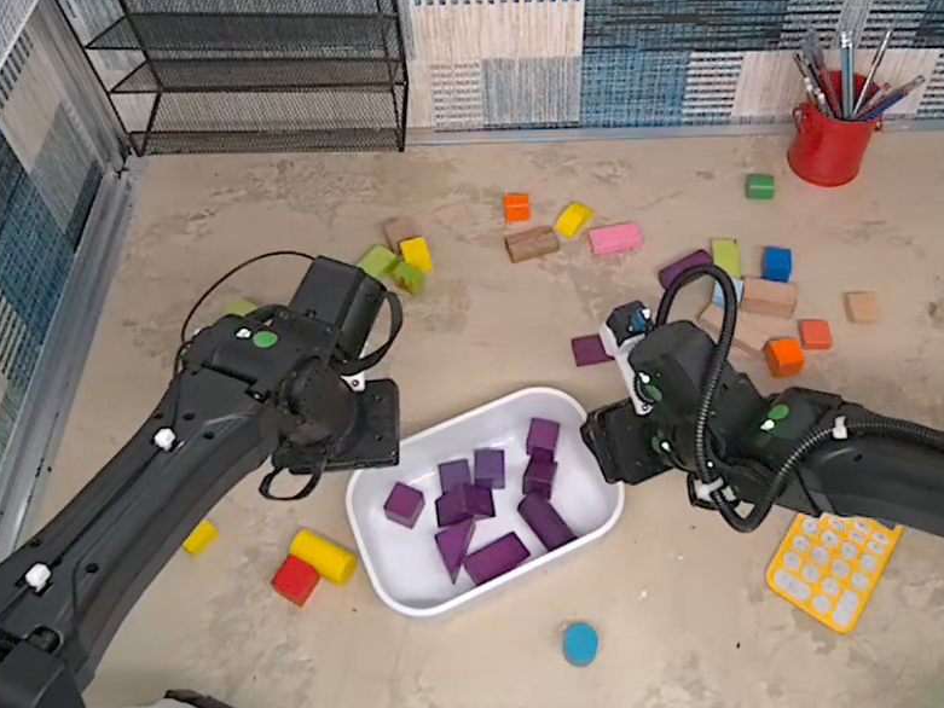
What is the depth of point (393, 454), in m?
0.725
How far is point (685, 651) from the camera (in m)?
0.820
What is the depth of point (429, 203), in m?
1.163
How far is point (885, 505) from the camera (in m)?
0.575
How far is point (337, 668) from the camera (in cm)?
81.9
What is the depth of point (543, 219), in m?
1.146
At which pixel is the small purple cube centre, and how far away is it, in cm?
(403, 505), 89.6 cm
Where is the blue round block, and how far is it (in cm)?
(581, 643), 81.3 cm
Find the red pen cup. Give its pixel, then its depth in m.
(828, 152), 1.168 m
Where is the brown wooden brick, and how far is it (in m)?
(530, 242), 1.106 m
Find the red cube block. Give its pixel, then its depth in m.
(296, 580), 0.859 m
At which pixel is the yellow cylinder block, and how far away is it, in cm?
(332, 562), 86.0 cm
